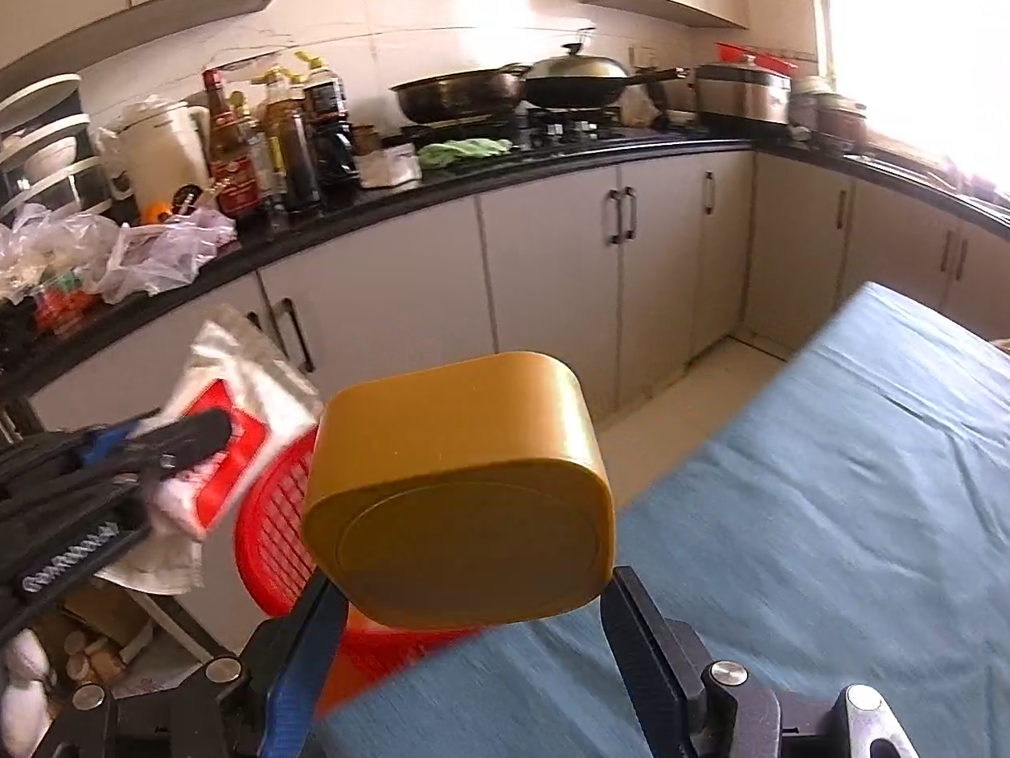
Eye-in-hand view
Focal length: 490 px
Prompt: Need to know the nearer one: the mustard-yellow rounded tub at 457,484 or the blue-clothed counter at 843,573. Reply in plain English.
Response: Of the mustard-yellow rounded tub at 457,484 and the blue-clothed counter at 843,573, nearest the camera position is the mustard-yellow rounded tub.

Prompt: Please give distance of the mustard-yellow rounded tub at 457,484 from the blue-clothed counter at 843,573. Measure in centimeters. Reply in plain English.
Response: The mustard-yellow rounded tub at 457,484 and the blue-clothed counter at 843,573 are 22.4 centimeters apart.

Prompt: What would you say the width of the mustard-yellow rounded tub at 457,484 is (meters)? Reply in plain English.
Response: For the mustard-yellow rounded tub at 457,484, the width is 0.057 meters.

